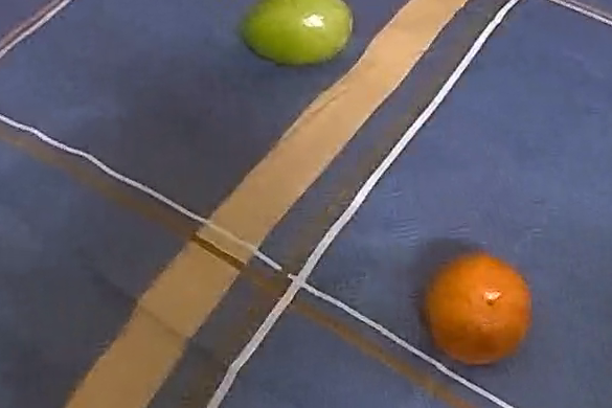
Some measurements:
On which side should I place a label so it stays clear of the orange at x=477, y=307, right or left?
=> left
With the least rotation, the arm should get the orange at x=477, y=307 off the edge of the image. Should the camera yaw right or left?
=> left
